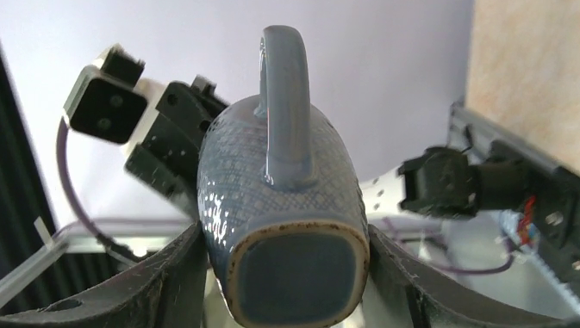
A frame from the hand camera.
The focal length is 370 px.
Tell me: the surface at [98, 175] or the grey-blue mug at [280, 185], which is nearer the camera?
the grey-blue mug at [280, 185]

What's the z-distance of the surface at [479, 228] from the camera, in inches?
approx. 24.4 inches

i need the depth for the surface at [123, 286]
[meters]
approx. 0.084 meters

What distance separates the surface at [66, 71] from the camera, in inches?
approx. 30.3 inches

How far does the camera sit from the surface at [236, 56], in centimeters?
approx. 73.5 centimeters

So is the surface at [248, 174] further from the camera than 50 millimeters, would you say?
yes

